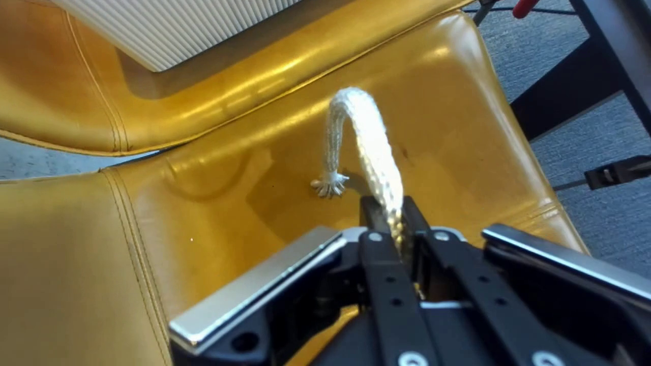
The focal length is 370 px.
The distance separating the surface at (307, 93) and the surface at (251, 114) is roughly 2.5 in.
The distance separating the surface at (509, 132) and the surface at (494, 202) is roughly 2.9 in.
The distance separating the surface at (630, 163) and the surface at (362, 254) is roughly 15.8 in.
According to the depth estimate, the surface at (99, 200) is 13.2 in from the camera.
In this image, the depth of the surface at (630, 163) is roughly 15.0 in.
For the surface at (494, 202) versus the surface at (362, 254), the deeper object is the surface at (494, 202).
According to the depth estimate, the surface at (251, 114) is 15.3 in from the camera.
